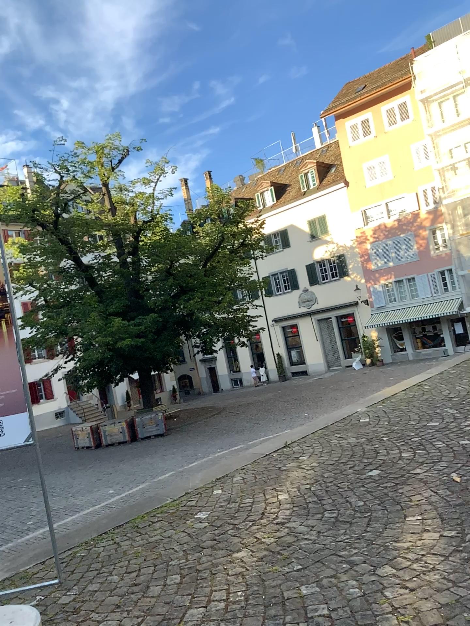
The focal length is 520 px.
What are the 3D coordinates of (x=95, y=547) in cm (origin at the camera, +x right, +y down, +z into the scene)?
(-92, 161, 350)

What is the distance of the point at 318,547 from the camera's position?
293 centimetres

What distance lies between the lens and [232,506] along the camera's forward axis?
3.88m

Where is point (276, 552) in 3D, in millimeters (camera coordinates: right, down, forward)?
(243, 1400, 2975)

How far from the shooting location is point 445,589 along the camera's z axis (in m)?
2.35

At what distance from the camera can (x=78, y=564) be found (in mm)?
3314

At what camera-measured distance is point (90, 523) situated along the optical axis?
3680 mm

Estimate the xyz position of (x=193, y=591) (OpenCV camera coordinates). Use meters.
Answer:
(-0.21, 1.47, 2.69)

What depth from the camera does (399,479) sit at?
3.77 metres

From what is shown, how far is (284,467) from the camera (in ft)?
15.0

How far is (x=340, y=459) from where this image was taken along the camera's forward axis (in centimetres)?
447

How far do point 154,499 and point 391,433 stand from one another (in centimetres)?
226

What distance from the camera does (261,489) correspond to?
413 centimetres

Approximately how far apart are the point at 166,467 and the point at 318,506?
1.85 m
